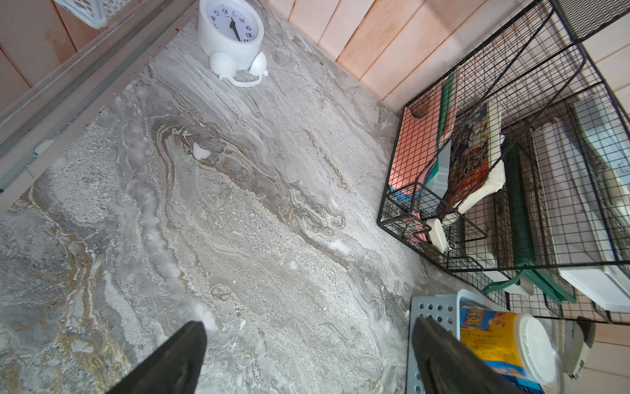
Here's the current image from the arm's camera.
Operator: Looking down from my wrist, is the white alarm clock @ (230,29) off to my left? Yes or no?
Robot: Yes.
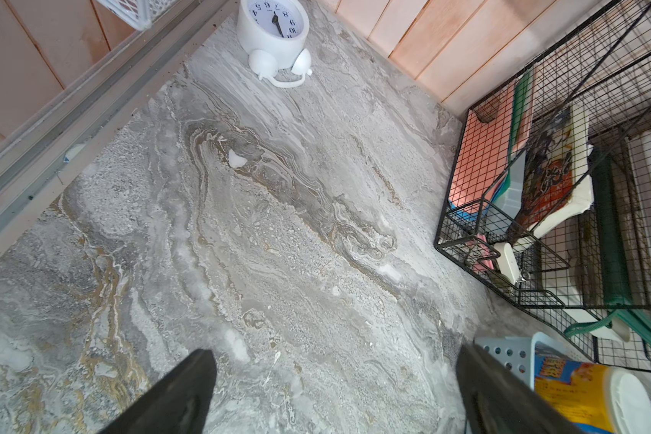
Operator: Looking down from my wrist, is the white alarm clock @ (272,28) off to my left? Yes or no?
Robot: Yes.
